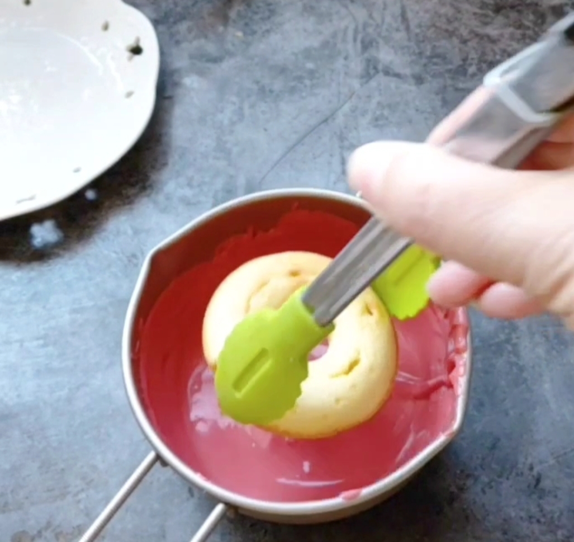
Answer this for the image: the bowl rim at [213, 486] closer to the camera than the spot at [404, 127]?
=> Yep
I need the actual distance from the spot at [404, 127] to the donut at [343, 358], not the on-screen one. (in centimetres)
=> ~14.3 centimetres
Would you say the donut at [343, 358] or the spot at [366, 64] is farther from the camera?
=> The spot at [366, 64]
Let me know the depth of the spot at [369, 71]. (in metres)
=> ~0.596 metres
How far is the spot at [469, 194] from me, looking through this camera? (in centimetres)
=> ~35.0 centimetres
